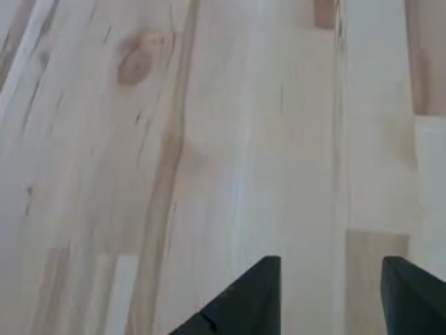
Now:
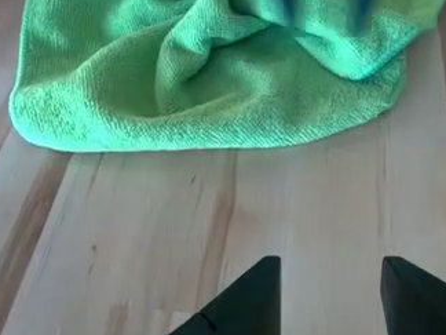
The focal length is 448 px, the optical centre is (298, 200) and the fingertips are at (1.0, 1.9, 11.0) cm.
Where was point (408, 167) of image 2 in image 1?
[365, 105]
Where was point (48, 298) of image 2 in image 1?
out of view
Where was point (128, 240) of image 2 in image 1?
[67, 181]
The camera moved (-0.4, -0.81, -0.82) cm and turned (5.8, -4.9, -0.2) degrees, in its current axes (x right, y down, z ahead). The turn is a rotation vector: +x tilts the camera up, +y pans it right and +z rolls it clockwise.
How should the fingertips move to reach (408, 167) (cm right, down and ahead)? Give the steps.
Match in image 1: (365, 105)
Lens distortion: small
Without the rotation = (365, 105) rotated by (-5.8, 4.9, 0.2) degrees = (404, 151)
Shift in y = 151 − 167 = -16 px
Pixels from centre = 151 − 200 = -49 px
Depth = (focal length × move down − pixels from centre × move ahead) ÷ shift = (448 × (-0.81) − (-49) × (-0.82)) ÷ (-16) = (-362.88 − 40.18) ÷ (-16) = -403.06 ÷ (-16) = 25.2 cm
Right of the camera = (x − centre x) × depth ÷ focal length = (408 − 298) × 25.2 ÷ 448 = 6.2 cm
Down from the camera = (y − centre y) × depth ÷ focal length = (167 − 200) × 25.2 ÷ 448 = -1.9 cm
Offset = (right, down, depth) − fingertips = (6.2, -1.9, 25.2) − (1.0, 1.9, 11.0) = (5.2, -3.8, 14.2) cm
Is that point where the fingertips would close? no
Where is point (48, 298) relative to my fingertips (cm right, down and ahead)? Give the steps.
Match in image 1: out of view, so can't triangulate
Estimated depth ≈ 21.3 cm
Right of the camera = (x − centre x) × depth ÷ focal length = (48 − 298) × 21.3 ÷ 448 = -11.9 cm
Down from the camera = (y − centre y) × depth ÷ focal length = (298 − 200) × 21.3 ÷ 448 = 4.7 cm
Offset = (right, down, depth) − fingertips = (-11.9, 4.7, 21.3) − (1.0, 1.9, 11.0) = (-12.9, 2.8, 10.3) cm
Is that point where the fingertips would close? no
